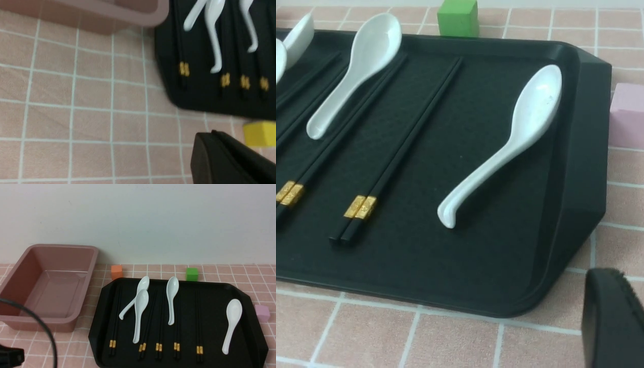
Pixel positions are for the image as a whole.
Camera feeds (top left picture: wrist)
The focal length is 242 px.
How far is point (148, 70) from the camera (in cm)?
32.0
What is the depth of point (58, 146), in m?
0.25
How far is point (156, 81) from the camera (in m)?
0.32
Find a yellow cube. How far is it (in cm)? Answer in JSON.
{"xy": [262, 133], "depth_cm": 33.4}
